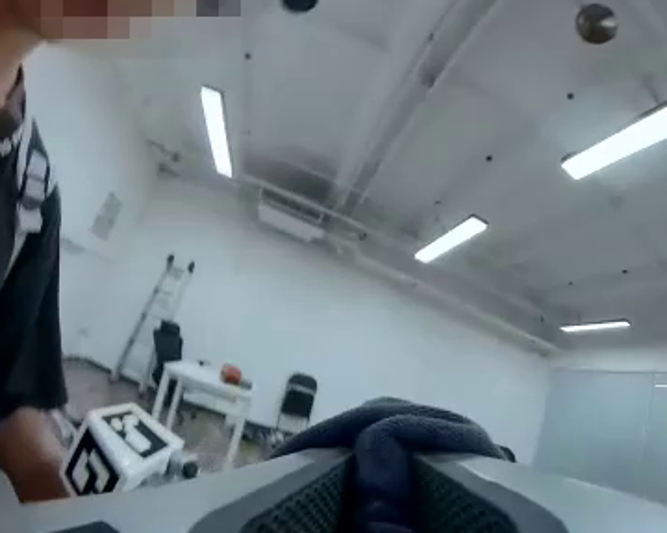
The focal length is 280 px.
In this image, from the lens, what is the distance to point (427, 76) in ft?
6.704

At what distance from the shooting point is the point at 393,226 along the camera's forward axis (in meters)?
4.525

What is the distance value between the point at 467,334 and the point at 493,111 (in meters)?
3.746

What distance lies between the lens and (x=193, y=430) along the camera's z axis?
8.814 feet

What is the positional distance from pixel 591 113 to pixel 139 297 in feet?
19.115

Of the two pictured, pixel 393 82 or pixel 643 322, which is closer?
pixel 393 82

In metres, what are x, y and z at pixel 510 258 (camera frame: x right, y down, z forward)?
(2.897, -0.214, 4.081)

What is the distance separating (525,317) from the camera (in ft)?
14.621

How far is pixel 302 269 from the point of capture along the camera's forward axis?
14.701 ft

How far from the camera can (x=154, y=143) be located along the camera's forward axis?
4.157 meters

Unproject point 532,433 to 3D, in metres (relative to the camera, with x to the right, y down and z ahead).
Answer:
(3.959, 3.337, 4.110)

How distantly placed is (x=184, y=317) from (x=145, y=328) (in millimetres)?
607

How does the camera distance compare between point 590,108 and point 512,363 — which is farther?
point 512,363

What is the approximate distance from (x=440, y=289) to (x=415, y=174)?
1931 mm

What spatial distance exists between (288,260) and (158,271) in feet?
6.597

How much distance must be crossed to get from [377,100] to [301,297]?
2.899m

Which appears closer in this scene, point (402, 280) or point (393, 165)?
point (393, 165)

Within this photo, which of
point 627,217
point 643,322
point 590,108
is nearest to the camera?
point 590,108

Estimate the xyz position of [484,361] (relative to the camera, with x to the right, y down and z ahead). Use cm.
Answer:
(277.5, 173.5, 448.3)

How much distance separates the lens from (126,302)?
388.0 centimetres

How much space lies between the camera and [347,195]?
3.805 m

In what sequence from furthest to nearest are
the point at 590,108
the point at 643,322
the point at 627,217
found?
the point at 643,322 > the point at 627,217 > the point at 590,108

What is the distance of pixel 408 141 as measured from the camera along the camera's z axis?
117.58 inches
